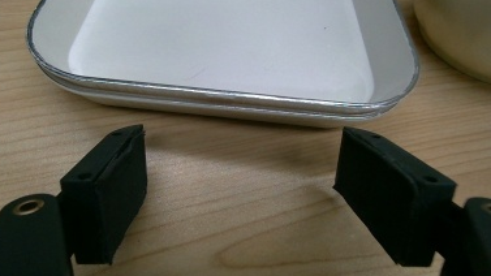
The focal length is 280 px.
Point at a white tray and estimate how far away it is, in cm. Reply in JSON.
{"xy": [275, 46], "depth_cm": 13.7}
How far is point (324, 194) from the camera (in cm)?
10.7
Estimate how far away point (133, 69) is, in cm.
12.4
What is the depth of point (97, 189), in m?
0.062
